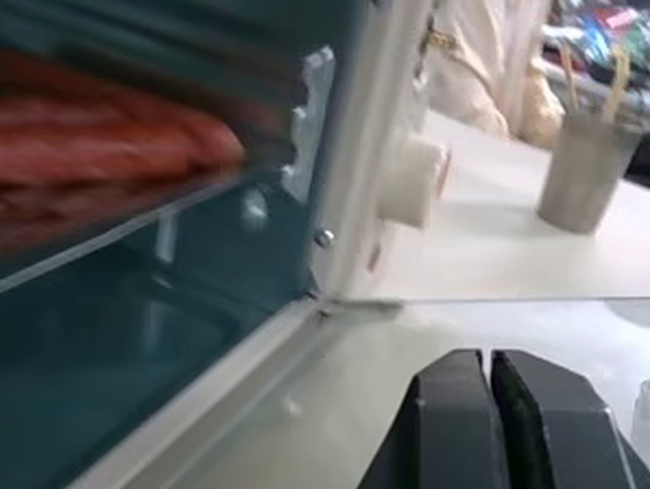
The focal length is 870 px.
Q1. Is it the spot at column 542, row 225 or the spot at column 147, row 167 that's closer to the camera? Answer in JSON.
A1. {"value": "spot at column 147, row 167"}

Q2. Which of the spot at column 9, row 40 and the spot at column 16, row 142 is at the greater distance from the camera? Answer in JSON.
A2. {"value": "spot at column 9, row 40"}

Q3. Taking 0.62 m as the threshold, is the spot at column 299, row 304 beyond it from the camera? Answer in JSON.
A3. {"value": false}

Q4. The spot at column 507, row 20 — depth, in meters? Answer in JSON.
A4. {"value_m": 1.130}

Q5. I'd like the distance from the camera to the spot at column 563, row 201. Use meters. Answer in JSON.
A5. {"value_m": 0.631}

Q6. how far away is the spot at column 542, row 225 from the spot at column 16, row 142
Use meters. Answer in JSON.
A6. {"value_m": 0.436}

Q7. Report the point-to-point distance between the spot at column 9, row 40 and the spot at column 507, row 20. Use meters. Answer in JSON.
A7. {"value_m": 0.858}

